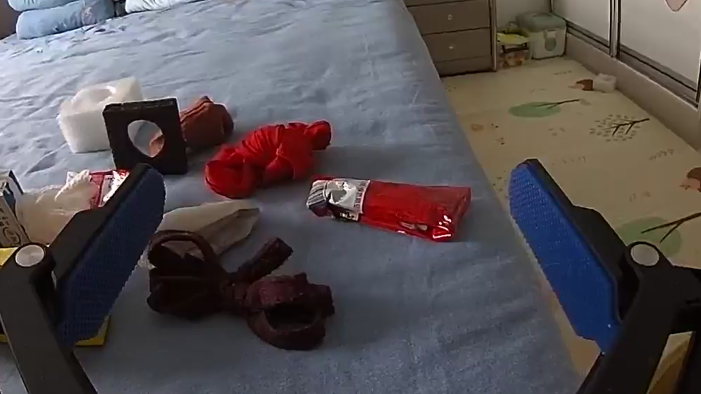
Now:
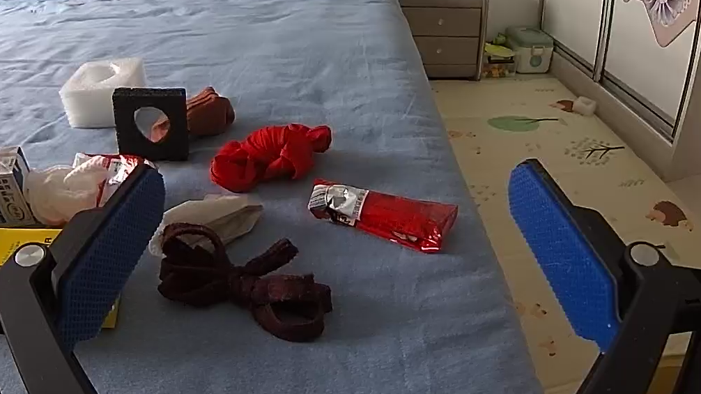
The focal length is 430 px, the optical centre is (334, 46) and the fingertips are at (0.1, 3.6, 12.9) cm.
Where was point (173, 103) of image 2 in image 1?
[165, 114]
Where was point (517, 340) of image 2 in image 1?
[547, 330]
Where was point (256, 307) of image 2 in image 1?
[251, 315]
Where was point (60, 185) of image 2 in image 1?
[51, 204]
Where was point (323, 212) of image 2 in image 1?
[324, 209]
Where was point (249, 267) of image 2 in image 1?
[240, 272]
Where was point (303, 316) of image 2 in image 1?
[299, 322]
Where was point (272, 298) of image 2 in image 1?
[264, 303]
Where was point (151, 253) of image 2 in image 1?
[142, 263]
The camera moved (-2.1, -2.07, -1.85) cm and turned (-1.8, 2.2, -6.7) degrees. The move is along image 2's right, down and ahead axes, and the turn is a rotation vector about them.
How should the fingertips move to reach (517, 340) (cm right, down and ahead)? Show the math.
In image 1: (547, 330)
Lens distortion: too large to triangulate
Depth by eye ≈ 17.4 cm
Right of the camera ≈ 9.8 cm
Down from the camera ≈ 15.8 cm
From the fingertips = (right, down, depth) − fingertips = (9.8, 15.8, 17.4) − (0.1, 3.6, 12.9) = (9.7, 12.2, 4.5) cm
Between the fingers? no
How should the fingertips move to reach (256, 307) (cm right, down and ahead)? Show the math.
In image 1: (251, 315)
Lens distortion: too large to triangulate
Depth by eye ≈ 19.9 cm
Right of the camera ≈ -4.2 cm
Down from the camera ≈ 14.1 cm
From the fingertips = (right, down, depth) − fingertips = (-4.2, 14.1, 19.9) − (0.1, 3.6, 12.9) = (-4.3, 10.5, 7.0) cm
Between the fingers? no
